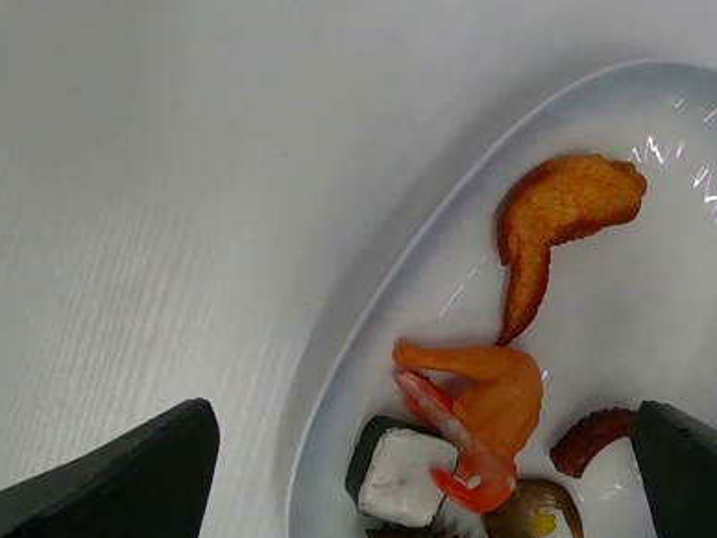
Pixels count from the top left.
Please compute the straight-line distance between point (664, 191) and point (431, 209).
[1] 0.30 meters
[2] 0.18 meters
[3] 0.11 meters
[4] 0.48 meters
Answer:
3
Please compute the straight-line distance between point (23, 283) and point (259, 466).
[1] 0.13 meters
[2] 0.19 meters
Answer:
1
Please compute the straight-line distance between point (573, 537) and point (85, 67).
[1] 0.30 meters
[2] 0.55 meters
Answer:
1
From where this photo was taken, how far away is point (85, 67)?
[1] 0.19 meters
[2] 0.54 meters
[3] 0.91 meters
[4] 0.32 meters
Answer:
4
